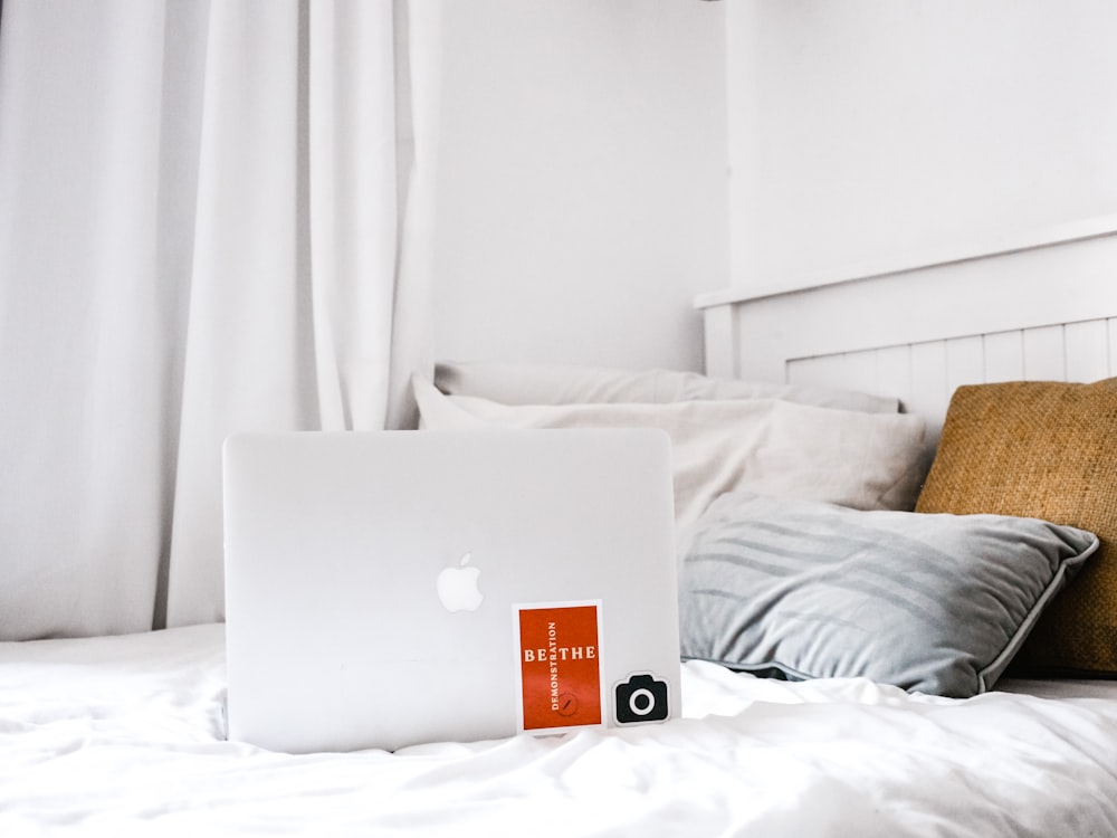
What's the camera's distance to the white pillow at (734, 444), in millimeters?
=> around 1971 millimeters
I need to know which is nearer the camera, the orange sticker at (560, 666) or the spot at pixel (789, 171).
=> the orange sticker at (560, 666)
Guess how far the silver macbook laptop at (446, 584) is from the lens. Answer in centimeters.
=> around 126.1 centimeters
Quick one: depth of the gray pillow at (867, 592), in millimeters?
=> around 1503 millimeters
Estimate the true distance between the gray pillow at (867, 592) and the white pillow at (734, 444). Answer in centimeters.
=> around 49.2 centimeters
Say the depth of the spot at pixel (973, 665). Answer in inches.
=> around 56.8 inches
